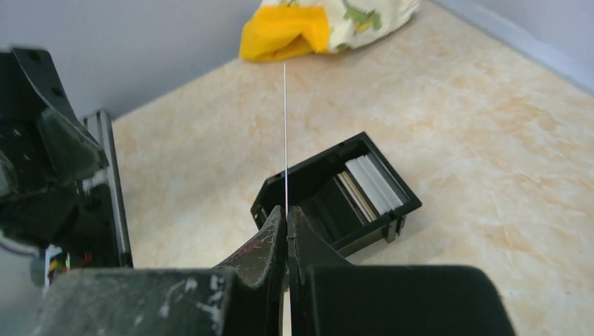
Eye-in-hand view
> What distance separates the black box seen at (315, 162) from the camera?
Looks like 37.9 cm.
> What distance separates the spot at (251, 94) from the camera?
Looks like 58.3 cm.
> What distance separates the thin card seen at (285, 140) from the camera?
Looks like 50.5 cm.
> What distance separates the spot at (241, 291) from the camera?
Looks like 3.8 cm.
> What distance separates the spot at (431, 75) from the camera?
Looks like 51.5 cm.
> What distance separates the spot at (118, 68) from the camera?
Looks like 60.2 cm.
